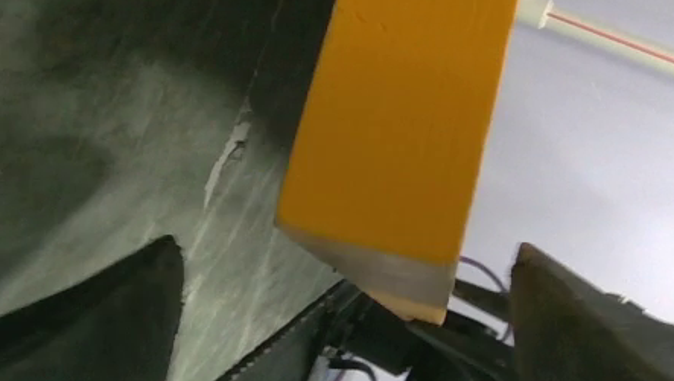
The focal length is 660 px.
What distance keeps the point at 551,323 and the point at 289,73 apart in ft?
0.50

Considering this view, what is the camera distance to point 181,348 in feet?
0.86

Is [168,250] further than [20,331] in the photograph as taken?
Yes

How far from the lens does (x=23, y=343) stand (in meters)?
0.09

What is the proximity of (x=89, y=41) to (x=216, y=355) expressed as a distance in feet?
0.67

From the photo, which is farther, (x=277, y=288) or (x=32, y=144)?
(x=277, y=288)

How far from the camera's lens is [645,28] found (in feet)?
2.48

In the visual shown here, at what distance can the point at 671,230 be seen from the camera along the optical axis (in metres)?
0.77

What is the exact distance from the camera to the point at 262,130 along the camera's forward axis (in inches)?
9.37

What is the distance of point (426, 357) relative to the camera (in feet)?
1.81

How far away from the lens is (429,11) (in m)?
0.11

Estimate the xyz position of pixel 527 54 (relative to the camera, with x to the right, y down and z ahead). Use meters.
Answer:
(0.237, -0.169, 0.800)

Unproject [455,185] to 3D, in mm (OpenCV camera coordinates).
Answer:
(19, -1, 106)

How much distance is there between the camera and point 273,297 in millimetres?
354

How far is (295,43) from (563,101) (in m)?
0.64

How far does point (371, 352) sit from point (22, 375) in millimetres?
503

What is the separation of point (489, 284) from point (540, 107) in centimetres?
23.7

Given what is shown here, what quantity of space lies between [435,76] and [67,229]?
9.7 cm

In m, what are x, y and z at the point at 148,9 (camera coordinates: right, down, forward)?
(-0.042, -0.040, 0.148)

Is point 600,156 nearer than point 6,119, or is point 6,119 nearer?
point 6,119

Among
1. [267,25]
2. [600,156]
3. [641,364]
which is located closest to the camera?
[641,364]

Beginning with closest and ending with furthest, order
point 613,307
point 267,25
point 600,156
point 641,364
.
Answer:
1. point 641,364
2. point 613,307
3. point 267,25
4. point 600,156

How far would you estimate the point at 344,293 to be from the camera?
1.773ft
